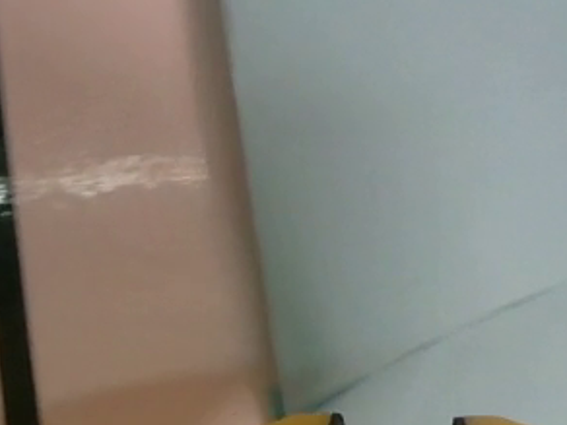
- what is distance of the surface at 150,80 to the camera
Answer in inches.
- Depth: 4.0 inches.
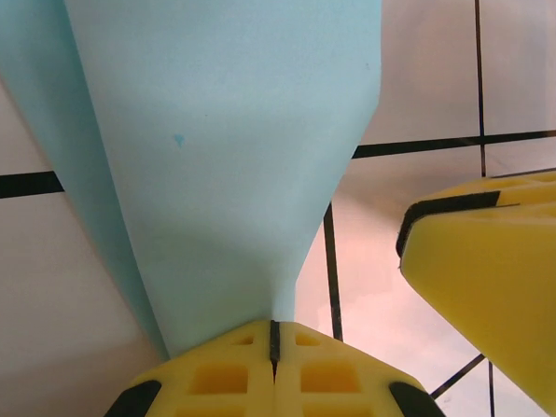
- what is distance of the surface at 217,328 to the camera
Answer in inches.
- Depth: 3.4 inches.
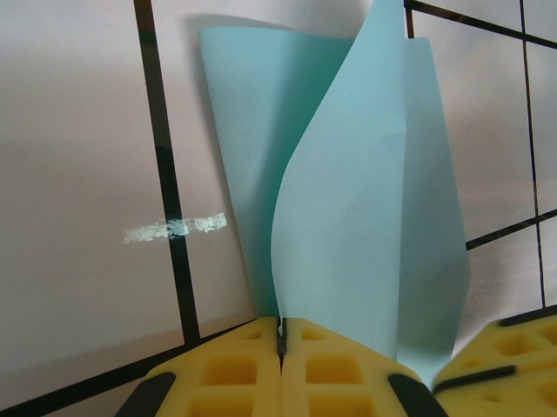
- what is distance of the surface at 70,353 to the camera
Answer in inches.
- Depth: 2.7 inches.
